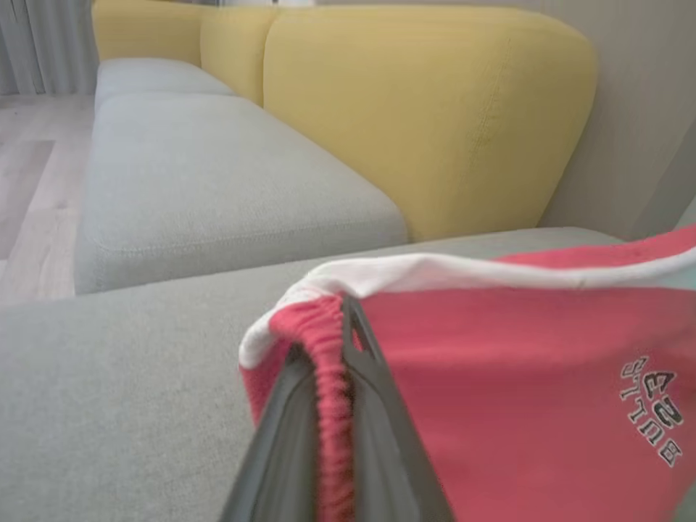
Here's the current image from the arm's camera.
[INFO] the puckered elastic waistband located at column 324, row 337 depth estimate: 79 mm
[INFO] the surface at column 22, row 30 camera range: 2464 mm
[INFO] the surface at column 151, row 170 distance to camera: 634 mm
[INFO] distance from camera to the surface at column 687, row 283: 190 mm
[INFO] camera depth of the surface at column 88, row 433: 210 mm
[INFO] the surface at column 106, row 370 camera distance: 254 mm
